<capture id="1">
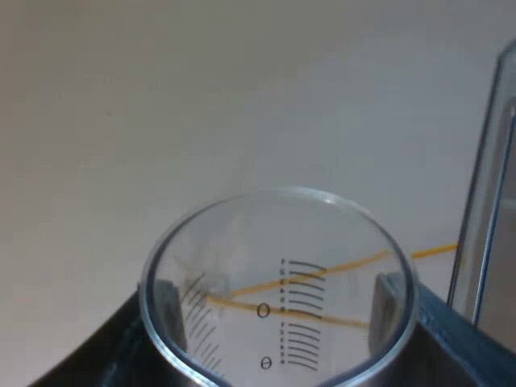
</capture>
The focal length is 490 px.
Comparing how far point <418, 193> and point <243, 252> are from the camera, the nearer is point <243, 252>.
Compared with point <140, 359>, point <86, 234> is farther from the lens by 779 millimeters.
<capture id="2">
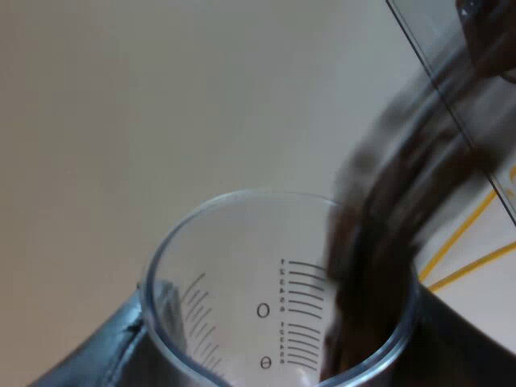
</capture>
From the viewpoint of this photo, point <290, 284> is 129 millimeters away.
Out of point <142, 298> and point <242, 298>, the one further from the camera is point <242, 298>.
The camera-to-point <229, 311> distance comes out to 133 millimeters.
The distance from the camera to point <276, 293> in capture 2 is 132 millimeters.
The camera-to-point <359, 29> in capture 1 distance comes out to 947 millimeters.
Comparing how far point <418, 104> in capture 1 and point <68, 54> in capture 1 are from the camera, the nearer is point <68, 54> in capture 1.
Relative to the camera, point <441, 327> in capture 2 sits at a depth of 88 millimeters.
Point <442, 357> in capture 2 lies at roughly 82 millimeters from the camera.
